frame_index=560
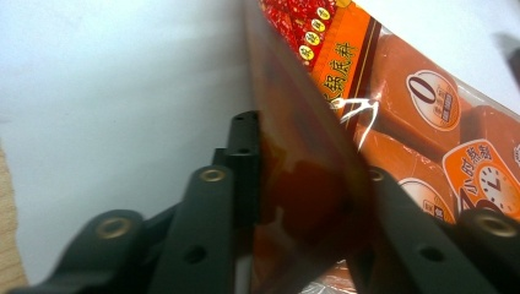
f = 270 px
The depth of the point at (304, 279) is 0.08m.
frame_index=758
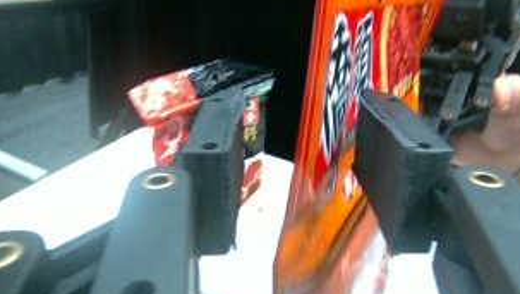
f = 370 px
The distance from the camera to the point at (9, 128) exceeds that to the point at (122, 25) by 0.54m.
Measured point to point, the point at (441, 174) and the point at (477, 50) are 0.20m apart.
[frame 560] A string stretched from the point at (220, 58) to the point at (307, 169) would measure 0.07m.
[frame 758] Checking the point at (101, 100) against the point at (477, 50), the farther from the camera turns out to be the point at (101, 100).
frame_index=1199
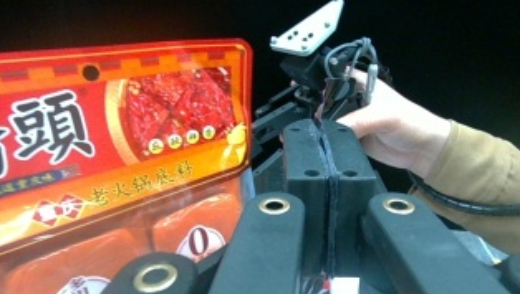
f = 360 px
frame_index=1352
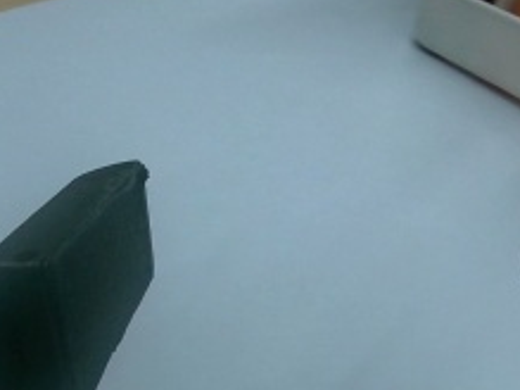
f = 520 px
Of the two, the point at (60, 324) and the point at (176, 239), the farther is the point at (176, 239).
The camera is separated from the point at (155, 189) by 0.25m.
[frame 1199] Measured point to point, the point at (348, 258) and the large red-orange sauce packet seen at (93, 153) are 0.15m apart.
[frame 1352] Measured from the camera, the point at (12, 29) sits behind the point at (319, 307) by 0.14m.
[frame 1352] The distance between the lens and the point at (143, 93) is 0.30m.
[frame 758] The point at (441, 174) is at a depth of 0.08m.
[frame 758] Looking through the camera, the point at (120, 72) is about 1.50m away.
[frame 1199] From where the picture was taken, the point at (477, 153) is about 0.34m away.
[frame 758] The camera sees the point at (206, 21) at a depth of 1.40m.
